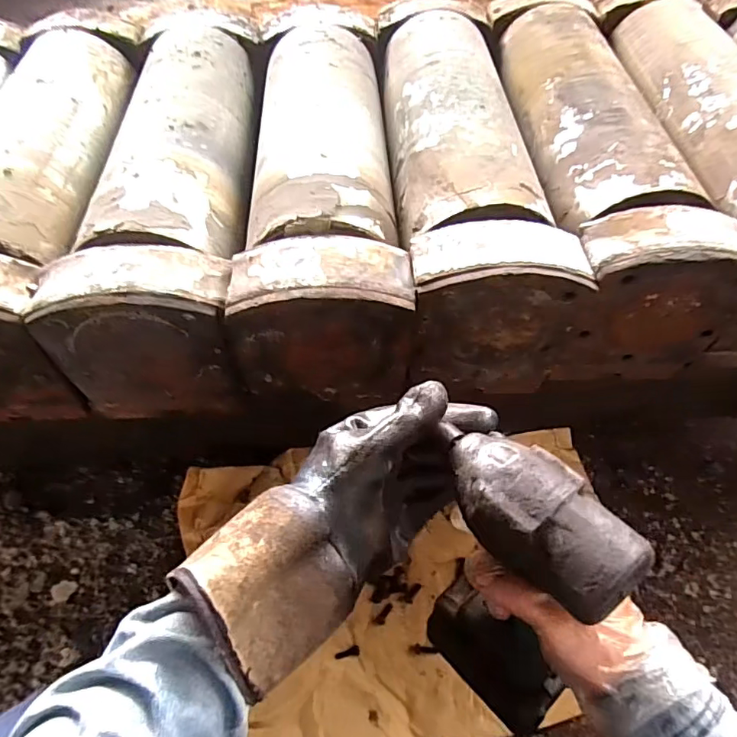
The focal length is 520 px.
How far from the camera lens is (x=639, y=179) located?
495 millimetres

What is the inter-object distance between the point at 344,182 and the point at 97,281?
0.240 meters

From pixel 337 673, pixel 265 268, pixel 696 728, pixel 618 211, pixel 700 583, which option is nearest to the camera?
pixel 696 728

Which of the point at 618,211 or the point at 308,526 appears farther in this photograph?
the point at 618,211

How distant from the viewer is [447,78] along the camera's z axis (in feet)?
2.001

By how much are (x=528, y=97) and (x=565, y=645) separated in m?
0.625

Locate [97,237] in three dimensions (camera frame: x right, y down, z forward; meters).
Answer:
(-0.246, -0.119, 0.474)

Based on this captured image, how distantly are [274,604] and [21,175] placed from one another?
51.4 cm

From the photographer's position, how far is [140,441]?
0.869 metres

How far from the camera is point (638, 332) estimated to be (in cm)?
51.1

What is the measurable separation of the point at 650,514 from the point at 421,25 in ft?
2.587

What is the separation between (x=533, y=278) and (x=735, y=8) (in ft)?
2.222

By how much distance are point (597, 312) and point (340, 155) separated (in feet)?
0.970

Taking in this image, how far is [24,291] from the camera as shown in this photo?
467mm

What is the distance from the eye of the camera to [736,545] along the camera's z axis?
800 mm

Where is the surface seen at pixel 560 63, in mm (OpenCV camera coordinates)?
(236, -375, 646)

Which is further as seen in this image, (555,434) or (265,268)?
(555,434)

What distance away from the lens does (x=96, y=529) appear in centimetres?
81.5

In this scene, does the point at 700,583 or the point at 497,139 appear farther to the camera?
the point at 700,583

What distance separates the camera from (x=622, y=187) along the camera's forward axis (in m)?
0.496

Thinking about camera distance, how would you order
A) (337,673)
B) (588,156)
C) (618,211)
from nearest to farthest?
(618,211) < (588,156) < (337,673)

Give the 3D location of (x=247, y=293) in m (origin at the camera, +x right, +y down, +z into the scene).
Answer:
(-0.101, -0.062, 0.434)

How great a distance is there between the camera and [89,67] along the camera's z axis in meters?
0.687
